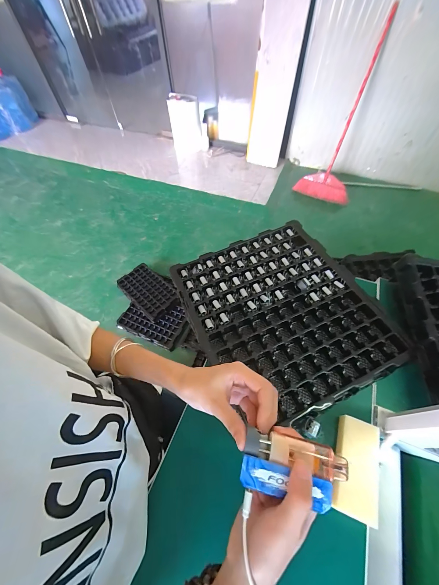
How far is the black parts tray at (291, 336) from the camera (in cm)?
47.8
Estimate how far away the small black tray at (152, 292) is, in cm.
136.8
